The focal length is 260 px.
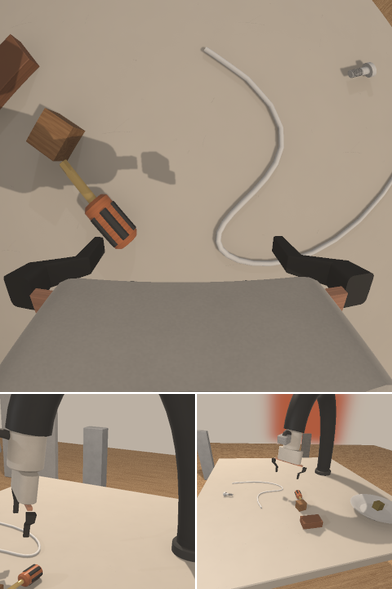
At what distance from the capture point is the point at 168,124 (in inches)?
7.89

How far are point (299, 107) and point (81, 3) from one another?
0.217 m

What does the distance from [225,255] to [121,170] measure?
0.110 metres

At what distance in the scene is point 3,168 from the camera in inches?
7.45

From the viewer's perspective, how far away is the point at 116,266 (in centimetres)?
21.2

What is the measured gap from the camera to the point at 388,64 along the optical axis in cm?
21.2

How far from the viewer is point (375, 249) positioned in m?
0.240

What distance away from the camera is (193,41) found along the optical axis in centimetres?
19.2

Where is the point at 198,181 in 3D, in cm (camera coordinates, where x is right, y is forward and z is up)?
(0.2, 20.9, 1.2)

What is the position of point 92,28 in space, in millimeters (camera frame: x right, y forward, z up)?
(-87, 181, 143)

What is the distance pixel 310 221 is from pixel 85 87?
8.92 inches

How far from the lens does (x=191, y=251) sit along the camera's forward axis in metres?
0.217

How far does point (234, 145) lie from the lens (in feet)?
0.683

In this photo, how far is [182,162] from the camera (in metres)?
0.206

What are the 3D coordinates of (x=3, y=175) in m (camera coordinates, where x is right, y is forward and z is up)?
(-0.170, 0.190, 0.018)
